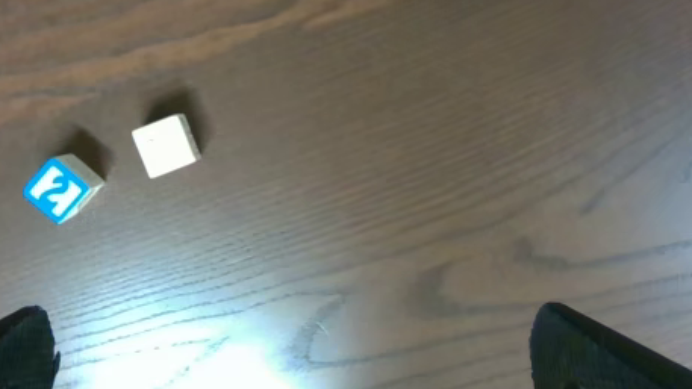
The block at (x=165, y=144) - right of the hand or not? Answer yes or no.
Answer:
no
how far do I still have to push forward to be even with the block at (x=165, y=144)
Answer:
20cm
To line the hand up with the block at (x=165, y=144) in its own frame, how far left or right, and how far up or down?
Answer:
left by 7cm and down by 4cm
